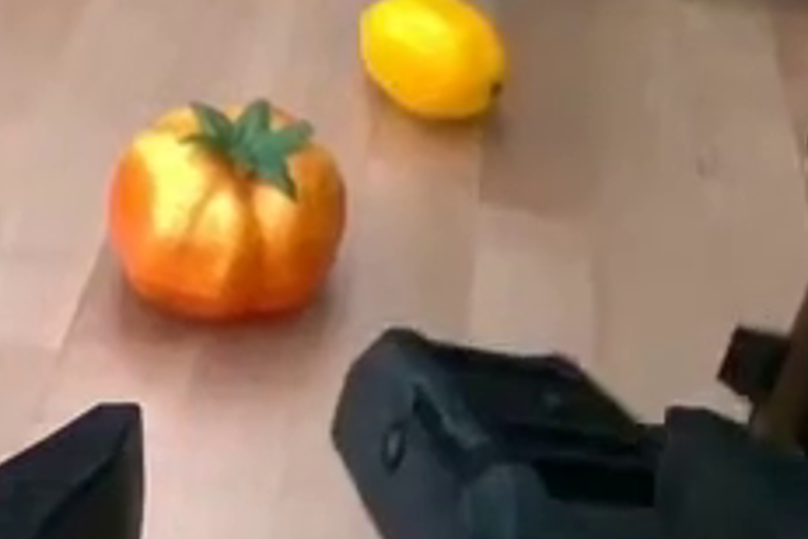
- Tapping the yellow fruit near <428, 36> on its right side as the camera sees it: will that move the yellow fruit near <428, 36> away from the pumpkin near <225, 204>?
= no
- If the image were flipped left-to-right, on which side of the pumpkin would the yellow fruit near <428, 36> be, left or right?
= left
